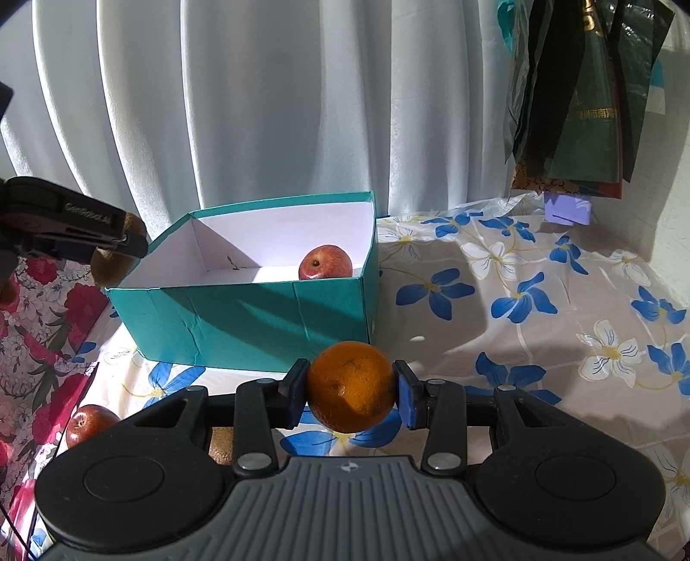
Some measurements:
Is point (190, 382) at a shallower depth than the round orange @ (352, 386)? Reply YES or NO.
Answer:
NO
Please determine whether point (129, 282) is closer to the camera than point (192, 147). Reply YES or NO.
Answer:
YES
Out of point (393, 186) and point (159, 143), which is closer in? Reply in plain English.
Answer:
Out of point (393, 186) and point (159, 143), closest to the camera is point (159, 143).
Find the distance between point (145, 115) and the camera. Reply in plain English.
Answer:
In this image, the depth of point (145, 115) is roughly 401 millimetres.
